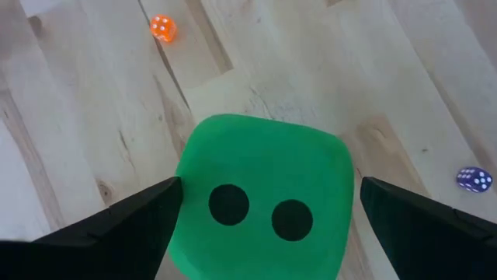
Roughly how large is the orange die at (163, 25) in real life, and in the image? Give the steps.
Real size: about 1.7 cm
Opposite edges: (159, 39), (167, 16)
Apparent size = sqrt((167 - 159)^2 + (39 - 16)^2) = 24 px
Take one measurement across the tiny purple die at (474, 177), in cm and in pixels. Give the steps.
Real size: about 1.6 cm
Opposite edges: (470, 190), (478, 168)
Apparent size = sqrt((478 - 470)^2 + (190 - 168)^2) = 23 px
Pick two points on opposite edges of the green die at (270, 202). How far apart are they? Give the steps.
Real size: about 7.1 cm
Opposite edges: (184, 194), (350, 210)
Apparent size = sqrt((350 - 184)^2 + (210 - 194)^2) = 167 px
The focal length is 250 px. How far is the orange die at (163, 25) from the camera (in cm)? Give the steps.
Depth = focal length * real size / apparent size = 250 * 1.7 / 24 = 17.7 cm
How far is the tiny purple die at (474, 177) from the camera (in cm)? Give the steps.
Depth = focal length * real size / apparent size = 250 * 1.6 / 23 = 17.4 cm
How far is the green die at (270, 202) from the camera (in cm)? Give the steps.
Depth = focal length * real size / apparent size = 250 * 7.1 / 167 = 10.6 cm
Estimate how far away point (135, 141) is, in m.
0.189
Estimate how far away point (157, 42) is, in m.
0.196
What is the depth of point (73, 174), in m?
0.188
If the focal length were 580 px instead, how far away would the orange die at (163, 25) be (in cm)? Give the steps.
Depth = focal length * real size / apparent size = 580 * 1.7 / 24 = 41.1 cm
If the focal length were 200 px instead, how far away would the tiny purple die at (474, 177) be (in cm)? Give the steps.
Depth = focal length * real size / apparent size = 200 * 1.6 / 23 = 13.9 cm
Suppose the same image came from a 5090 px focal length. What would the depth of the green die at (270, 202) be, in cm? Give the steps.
Depth = focal length * real size / apparent size = 5090 * 7.1 / 167 = 216.4 cm
